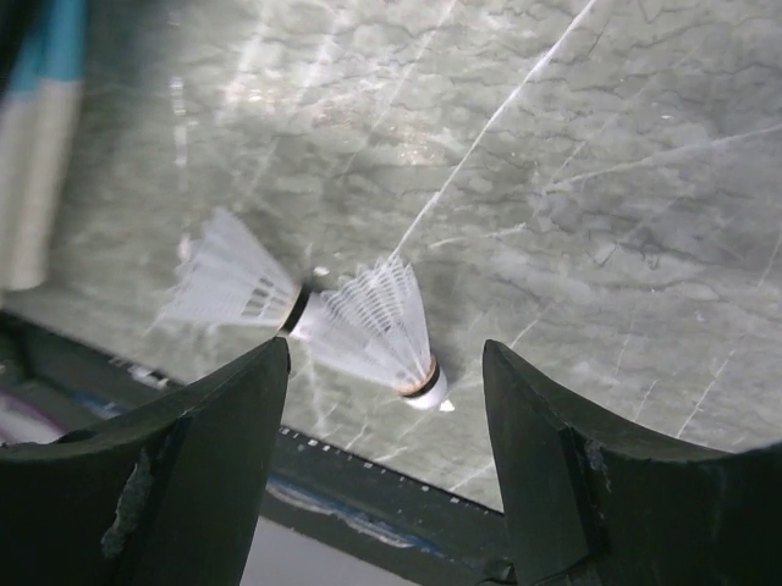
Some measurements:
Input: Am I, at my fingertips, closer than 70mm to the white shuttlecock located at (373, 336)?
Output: no
